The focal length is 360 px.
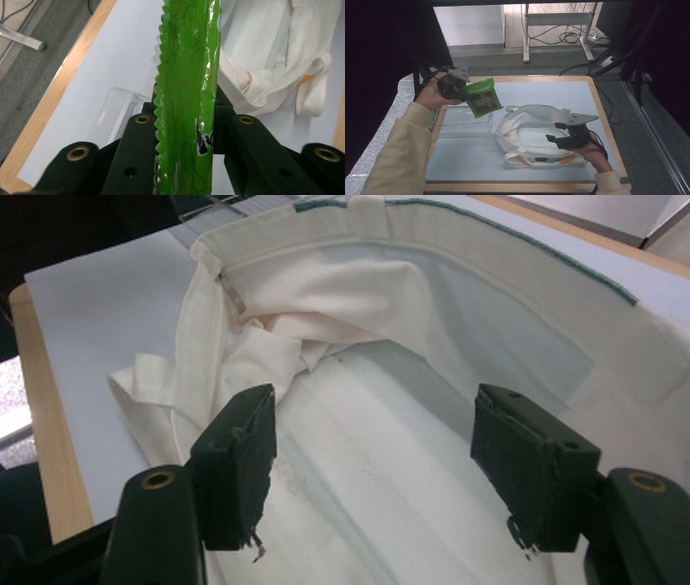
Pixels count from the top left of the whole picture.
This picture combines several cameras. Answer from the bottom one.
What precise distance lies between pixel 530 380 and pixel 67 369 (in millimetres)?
363

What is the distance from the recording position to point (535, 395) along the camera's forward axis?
0.644ft

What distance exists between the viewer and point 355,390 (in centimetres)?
26.5

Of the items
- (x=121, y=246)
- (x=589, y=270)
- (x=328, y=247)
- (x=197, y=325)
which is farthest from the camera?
(x=121, y=246)

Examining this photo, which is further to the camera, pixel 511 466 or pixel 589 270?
pixel 589 270

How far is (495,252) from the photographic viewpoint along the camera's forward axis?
0.584 ft

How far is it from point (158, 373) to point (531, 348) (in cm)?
18.9

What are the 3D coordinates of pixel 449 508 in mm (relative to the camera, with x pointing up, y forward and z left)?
(-69, 207, -62)

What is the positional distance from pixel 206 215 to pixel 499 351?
436 mm

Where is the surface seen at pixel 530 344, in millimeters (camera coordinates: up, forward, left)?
(24, 186, -98)

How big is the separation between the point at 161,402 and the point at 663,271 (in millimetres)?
434

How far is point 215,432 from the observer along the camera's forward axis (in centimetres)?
7.6

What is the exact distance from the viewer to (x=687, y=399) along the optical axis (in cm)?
11.6

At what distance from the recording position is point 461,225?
0.186m

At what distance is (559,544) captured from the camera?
71mm

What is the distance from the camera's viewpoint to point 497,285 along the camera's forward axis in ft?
0.620

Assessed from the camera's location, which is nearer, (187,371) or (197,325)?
(187,371)
